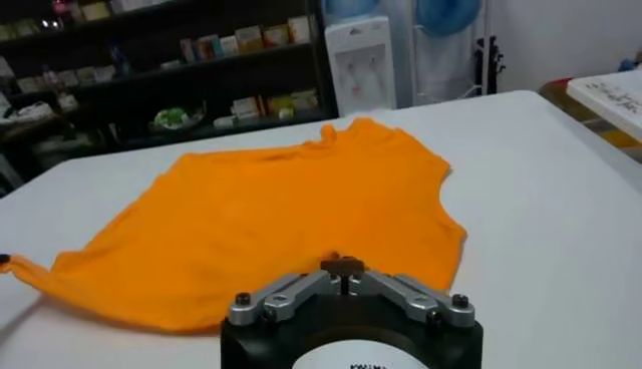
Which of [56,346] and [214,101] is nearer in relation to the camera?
[56,346]

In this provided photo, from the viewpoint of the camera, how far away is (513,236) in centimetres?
35.2

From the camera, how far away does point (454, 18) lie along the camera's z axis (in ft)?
4.532

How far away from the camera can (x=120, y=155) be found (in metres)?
0.850

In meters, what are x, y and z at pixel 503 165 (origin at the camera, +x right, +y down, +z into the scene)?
(0.252, -0.032, 0.463)

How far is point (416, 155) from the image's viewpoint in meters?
0.526

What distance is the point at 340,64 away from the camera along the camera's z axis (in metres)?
1.598

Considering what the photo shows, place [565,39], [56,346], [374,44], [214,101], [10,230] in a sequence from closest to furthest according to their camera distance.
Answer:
1. [56,346]
2. [10,230]
3. [374,44]
4. [565,39]
5. [214,101]

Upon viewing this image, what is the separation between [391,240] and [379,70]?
1.397 m

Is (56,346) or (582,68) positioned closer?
(56,346)

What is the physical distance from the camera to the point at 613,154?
16.94 inches

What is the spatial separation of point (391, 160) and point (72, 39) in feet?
8.159

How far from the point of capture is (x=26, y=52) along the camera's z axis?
7.142ft

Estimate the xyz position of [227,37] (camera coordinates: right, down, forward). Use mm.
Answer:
(-549, -857, 1866)

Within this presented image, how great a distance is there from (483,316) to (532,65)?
2.041 metres

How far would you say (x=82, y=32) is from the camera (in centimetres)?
205.7

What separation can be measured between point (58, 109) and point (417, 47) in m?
2.035

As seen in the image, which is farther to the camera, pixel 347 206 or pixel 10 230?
pixel 10 230

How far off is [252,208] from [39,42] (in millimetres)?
2578

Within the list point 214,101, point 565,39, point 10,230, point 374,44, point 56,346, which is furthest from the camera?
point 214,101

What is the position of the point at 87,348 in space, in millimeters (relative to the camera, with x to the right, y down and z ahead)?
(-246, 166, 341)

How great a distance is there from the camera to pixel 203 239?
45.5 cm

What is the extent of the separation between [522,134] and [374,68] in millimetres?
1189
